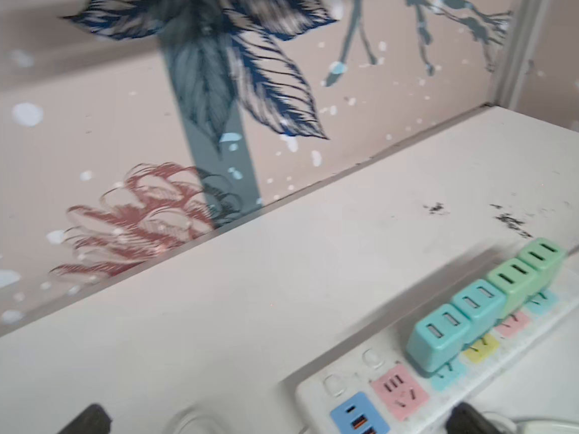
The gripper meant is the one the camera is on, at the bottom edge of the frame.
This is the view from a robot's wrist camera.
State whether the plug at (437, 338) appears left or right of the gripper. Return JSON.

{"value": "right"}

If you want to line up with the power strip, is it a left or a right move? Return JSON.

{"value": "right"}

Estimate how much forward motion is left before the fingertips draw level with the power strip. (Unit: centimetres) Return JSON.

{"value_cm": 12.1}

